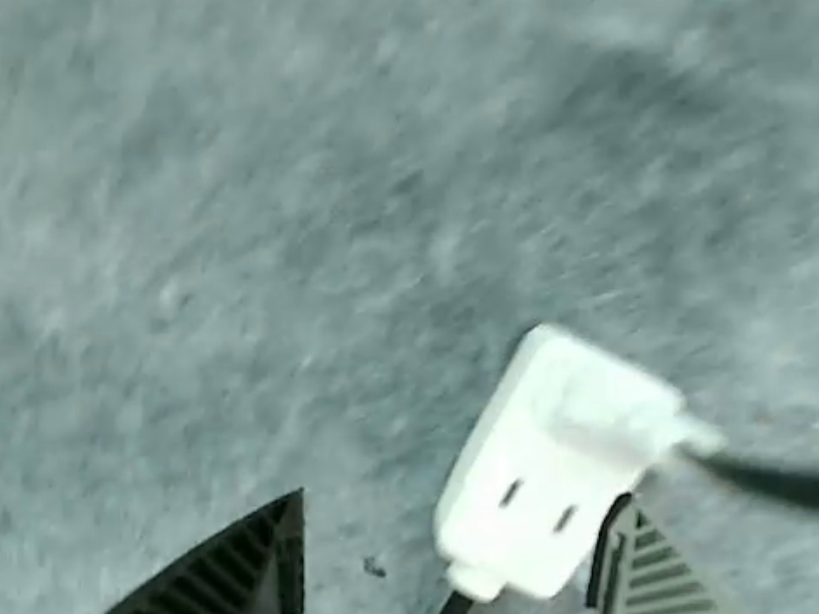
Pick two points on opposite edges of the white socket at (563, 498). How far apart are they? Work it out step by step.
Real size ≈ 4.9 cm
Endpoints: (515, 589), (635, 365)
Apparent size = √((635 − 515)² + (589 − 365)²) = 254 px
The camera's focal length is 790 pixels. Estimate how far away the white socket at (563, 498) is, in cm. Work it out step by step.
Distance = focal length × real size ÷ apparent size = 790 × 4.9 ÷ 254 = 15.2 cm
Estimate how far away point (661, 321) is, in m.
0.151
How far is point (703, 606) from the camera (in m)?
0.100
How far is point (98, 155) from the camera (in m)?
0.159
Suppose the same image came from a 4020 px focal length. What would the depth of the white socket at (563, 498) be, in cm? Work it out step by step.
Distance = focal length × real size ÷ apparent size = 4020 × 4.9 ÷ 254 = 77.6 cm
